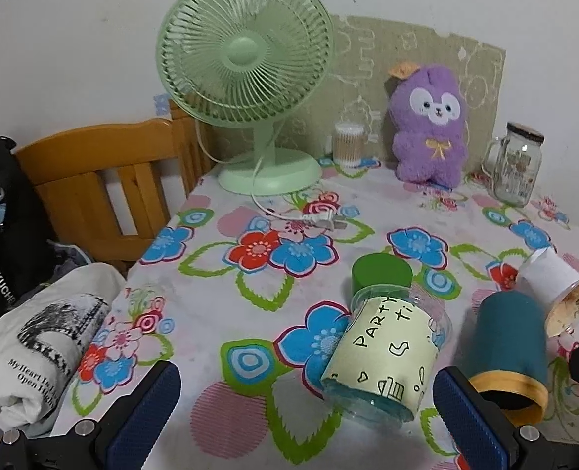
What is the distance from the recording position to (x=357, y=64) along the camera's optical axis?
477 millimetres

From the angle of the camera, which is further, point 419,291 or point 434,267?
point 434,267

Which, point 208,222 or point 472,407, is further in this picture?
point 208,222

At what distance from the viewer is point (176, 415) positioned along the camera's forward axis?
0.178 metres

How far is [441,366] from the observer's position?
20.1 centimetres

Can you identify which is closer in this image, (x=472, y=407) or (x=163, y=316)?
(x=472, y=407)

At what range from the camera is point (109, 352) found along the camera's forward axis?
22.1 centimetres

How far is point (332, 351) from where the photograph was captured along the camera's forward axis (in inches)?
8.75

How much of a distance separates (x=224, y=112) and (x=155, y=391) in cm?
34.5

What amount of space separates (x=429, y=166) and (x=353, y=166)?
5.52 inches

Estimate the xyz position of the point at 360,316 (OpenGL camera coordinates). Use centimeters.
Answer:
(4.4, -5.0, -18.1)

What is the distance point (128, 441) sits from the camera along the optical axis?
0.061 meters

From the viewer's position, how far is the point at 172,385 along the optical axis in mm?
96

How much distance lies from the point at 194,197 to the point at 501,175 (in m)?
0.510

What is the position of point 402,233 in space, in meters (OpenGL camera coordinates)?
(0.138, 0.005, -0.356)

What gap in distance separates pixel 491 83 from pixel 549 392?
0.548 metres

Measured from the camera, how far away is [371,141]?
1.828 feet

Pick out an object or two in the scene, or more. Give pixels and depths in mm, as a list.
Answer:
- green fan (248, 75): 318 mm
- cotton swab pot (347, 145): 517 mm
- small green cup (381, 273): 230 mm
